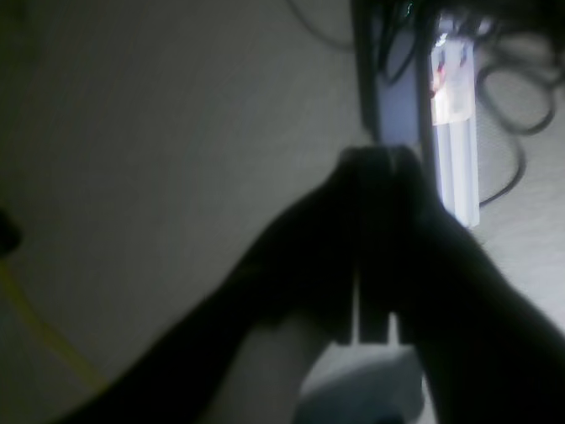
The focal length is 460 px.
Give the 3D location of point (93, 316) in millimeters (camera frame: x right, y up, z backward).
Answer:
(-347, -197, -959)

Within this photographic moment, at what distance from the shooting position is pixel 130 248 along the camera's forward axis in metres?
0.88

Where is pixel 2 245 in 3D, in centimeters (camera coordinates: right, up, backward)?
(-47.5, -5.6, -90.5)

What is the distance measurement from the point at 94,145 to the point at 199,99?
0.19 meters

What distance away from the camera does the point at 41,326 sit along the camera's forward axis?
3.216 ft

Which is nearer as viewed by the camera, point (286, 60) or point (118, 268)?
point (286, 60)

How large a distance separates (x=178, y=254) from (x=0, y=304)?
354 mm

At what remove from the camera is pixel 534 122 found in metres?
0.69

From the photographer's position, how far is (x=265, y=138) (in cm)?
76.3

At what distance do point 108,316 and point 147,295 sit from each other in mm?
93

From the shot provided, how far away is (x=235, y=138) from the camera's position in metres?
0.77

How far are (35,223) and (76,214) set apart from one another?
75 millimetres

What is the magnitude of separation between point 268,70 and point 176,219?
0.31 metres

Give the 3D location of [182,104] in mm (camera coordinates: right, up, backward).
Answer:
(-149, 168, -755)

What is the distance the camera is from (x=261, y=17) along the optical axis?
2.233ft

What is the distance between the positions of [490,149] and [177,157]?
1.709 ft

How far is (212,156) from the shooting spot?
31.00 inches

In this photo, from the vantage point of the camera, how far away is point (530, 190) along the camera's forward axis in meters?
0.74

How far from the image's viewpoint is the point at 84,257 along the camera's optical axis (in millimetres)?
902

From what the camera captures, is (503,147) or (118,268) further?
(118,268)
